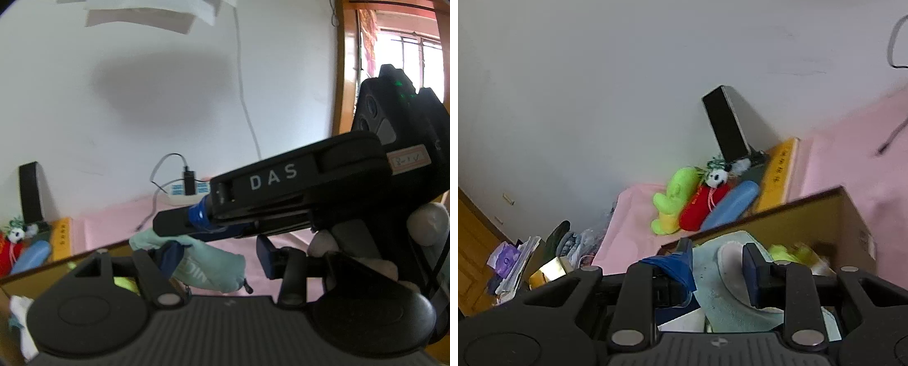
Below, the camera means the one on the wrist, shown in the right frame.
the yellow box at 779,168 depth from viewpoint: 0.60 m
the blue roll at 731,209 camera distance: 0.58 m
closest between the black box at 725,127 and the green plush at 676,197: The black box
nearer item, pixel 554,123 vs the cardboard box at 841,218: The cardboard box at 841,218
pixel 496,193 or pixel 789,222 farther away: Pixel 496,193
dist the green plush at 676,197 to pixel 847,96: 0.46 m
